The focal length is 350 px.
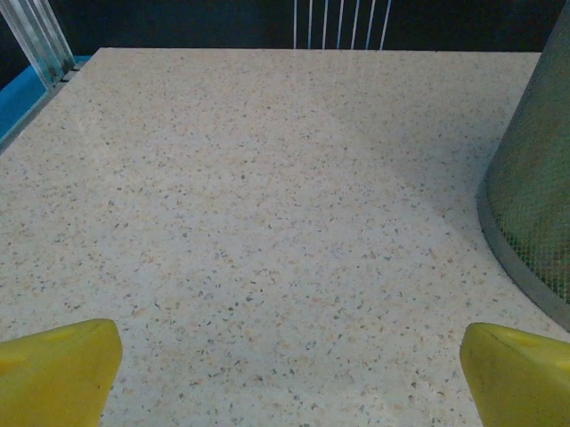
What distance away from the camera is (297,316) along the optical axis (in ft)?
0.667

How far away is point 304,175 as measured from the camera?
28.4cm

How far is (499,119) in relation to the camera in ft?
1.104

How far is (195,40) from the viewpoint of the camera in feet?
1.466

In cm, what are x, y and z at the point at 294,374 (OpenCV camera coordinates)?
(0.5, 8.5, 18.2)

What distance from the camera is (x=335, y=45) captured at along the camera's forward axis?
44.2 centimetres

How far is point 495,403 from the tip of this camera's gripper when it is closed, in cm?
5.0

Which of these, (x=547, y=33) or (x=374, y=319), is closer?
(x=374, y=319)

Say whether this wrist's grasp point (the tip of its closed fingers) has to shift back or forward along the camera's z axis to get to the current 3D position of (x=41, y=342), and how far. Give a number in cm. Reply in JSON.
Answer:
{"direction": "back", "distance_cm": 1.7}

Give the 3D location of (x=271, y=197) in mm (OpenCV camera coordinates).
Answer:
(-11, -12, 268)

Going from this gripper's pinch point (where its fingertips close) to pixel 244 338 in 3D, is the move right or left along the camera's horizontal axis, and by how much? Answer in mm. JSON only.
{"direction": "left", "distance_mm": 24}

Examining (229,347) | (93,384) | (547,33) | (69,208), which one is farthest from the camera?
(547,33)

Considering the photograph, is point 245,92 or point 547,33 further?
point 547,33

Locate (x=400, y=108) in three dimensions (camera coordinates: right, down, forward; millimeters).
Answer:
(117, -107, 351)

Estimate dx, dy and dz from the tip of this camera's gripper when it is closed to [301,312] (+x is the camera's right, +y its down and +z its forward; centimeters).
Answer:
(0.8, 2.5, 11.1)

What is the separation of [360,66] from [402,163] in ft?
0.582

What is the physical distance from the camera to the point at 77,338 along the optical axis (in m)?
0.078

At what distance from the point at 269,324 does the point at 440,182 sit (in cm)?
17.8

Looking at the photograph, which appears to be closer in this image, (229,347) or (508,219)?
(229,347)

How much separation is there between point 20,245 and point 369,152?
0.276 meters

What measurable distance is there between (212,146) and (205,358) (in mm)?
186

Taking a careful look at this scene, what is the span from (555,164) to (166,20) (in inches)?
17.26

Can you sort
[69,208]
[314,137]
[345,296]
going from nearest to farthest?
[345,296], [69,208], [314,137]

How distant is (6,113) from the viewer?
15.44 inches

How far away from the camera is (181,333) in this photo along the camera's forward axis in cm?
19.7

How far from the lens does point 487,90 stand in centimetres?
37.4

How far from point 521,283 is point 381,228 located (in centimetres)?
9.1
